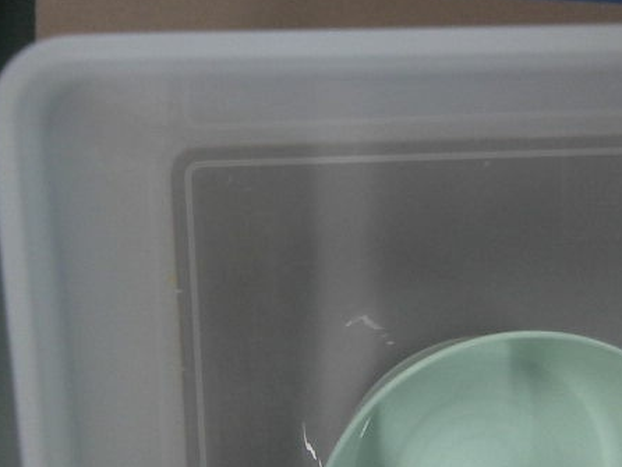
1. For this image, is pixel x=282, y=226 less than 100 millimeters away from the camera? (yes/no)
no
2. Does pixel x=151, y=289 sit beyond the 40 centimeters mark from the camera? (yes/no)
no
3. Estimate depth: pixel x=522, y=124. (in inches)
10 inches
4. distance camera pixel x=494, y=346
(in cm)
25 centimeters
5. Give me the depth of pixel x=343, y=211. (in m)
0.25 meters
